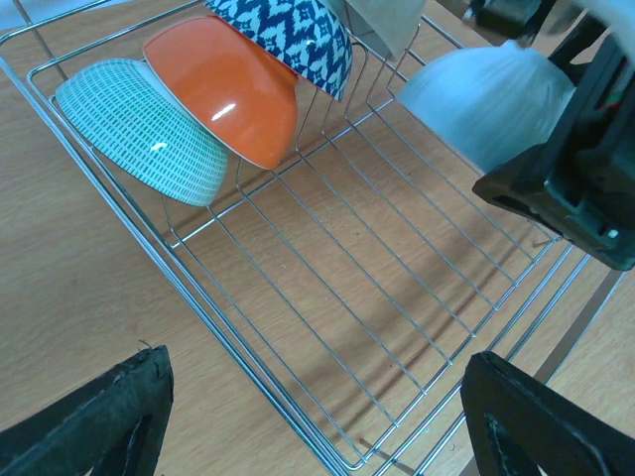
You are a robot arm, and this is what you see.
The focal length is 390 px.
* **the orange bowl seen at (239,91) real-world length:** 9.9cm
* **width across the patterned bowl seen at (115,101):** 4.7cm
* **lens-to-patterned bowl seen at (115,101) distance:** 20.2cm
